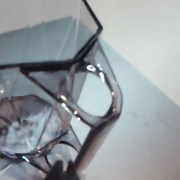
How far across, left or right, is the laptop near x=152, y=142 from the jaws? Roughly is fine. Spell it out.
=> Sixty-three millimetres right.
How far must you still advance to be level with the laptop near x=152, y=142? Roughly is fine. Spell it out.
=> Eighty-six millimetres.
